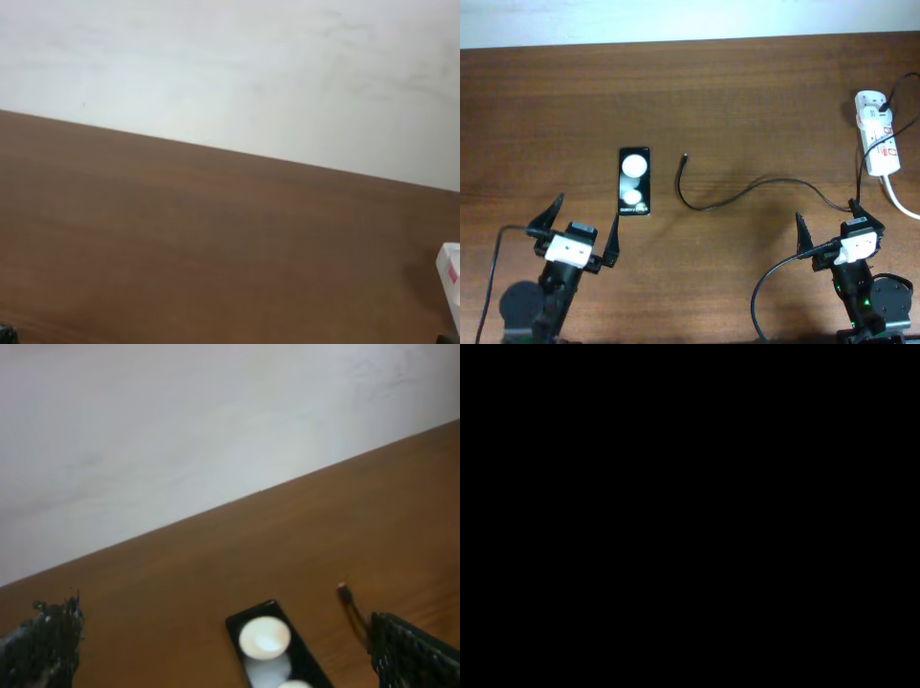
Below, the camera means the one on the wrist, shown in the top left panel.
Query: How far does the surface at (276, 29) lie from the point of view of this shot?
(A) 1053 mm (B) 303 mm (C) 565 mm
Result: (C) 565 mm
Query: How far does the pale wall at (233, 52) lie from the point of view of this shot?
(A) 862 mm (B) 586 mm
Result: (B) 586 mm
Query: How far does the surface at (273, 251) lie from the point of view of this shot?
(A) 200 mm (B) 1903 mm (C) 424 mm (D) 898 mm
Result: (C) 424 mm
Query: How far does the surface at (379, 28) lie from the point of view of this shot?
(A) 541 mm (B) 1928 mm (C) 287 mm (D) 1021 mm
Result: (A) 541 mm
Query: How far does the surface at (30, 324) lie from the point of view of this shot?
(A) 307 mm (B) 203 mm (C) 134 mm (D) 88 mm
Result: (A) 307 mm
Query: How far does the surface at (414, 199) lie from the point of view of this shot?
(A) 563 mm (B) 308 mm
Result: (A) 563 mm
